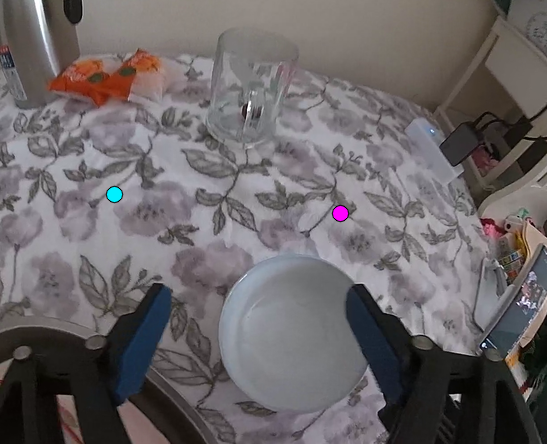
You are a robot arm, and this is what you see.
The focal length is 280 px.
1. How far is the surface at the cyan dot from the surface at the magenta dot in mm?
232 millimetres
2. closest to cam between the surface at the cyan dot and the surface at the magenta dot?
the surface at the cyan dot
